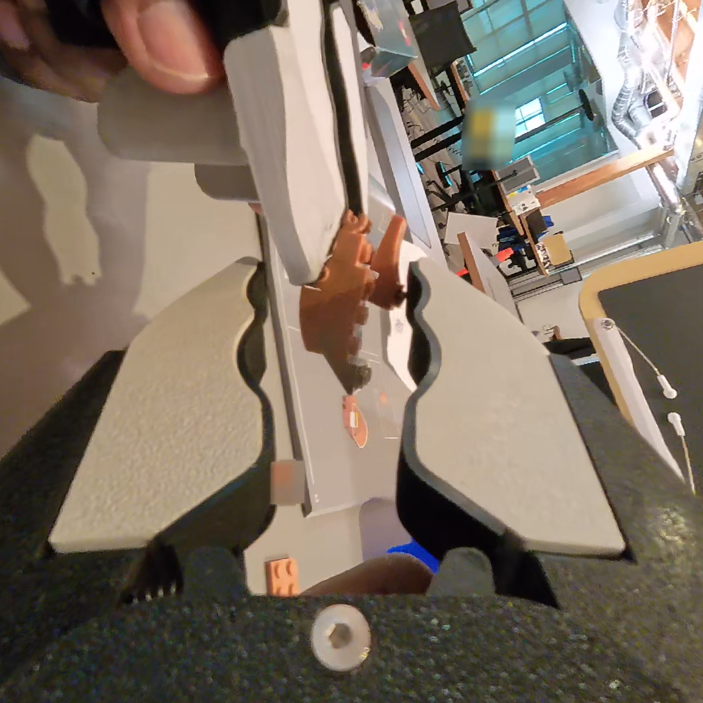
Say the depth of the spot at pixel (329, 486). 0.257 m
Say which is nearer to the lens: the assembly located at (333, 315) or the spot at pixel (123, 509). The spot at pixel (123, 509)
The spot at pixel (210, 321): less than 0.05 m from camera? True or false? False
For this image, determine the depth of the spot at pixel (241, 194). 0.159 m
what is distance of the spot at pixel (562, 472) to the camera 0.075 m
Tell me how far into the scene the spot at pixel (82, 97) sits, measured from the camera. 0.158 m
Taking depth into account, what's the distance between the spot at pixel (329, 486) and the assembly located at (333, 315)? 0.153 m
